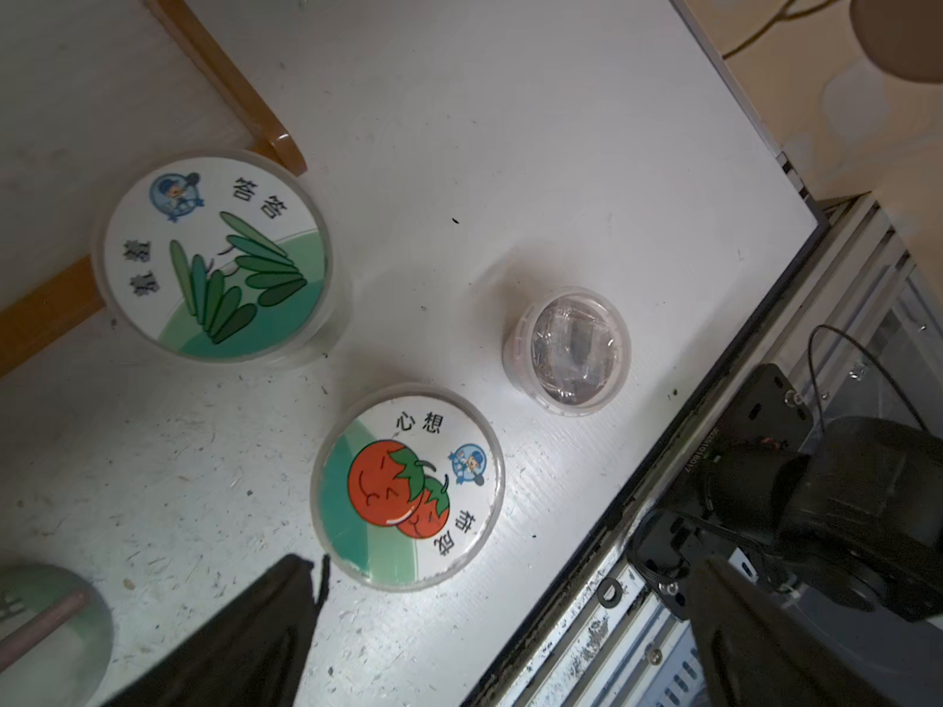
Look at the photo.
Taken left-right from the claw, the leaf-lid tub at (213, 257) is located 11.4cm left.
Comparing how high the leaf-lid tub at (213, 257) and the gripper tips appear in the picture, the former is higher.
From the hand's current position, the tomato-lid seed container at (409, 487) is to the left.
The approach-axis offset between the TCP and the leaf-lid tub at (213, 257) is 9.0cm.
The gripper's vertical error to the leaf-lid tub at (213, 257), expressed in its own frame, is 5.0cm up.
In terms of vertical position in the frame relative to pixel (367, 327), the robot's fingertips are further down.
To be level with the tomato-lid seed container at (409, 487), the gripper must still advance 6.4cm.
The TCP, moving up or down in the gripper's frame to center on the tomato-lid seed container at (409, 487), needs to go 3.6cm down.
